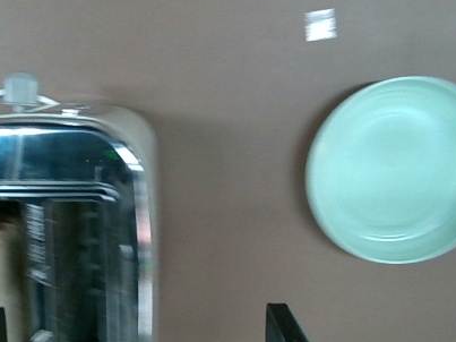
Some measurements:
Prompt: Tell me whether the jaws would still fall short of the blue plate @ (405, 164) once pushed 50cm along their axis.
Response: No.

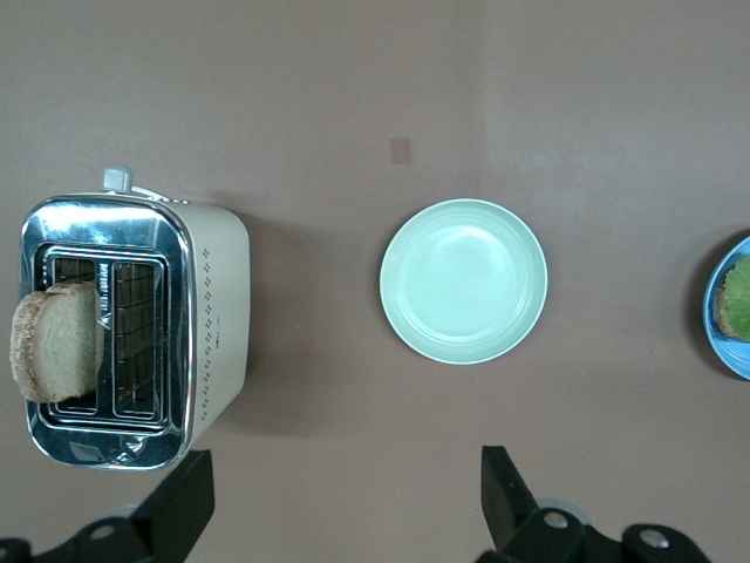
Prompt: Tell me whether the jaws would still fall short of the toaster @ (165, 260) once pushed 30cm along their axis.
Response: No.

